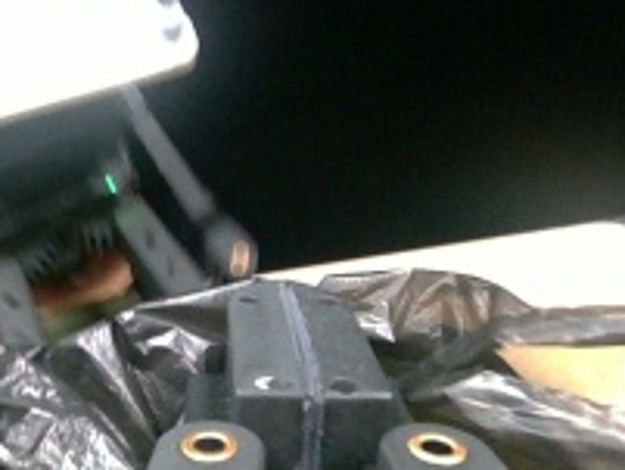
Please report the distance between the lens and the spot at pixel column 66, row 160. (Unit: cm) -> Approx. 18.1 centimetres
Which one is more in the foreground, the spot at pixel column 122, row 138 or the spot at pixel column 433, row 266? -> The spot at pixel column 122, row 138
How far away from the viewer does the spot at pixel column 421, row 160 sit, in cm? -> Approx. 137.1 centimetres
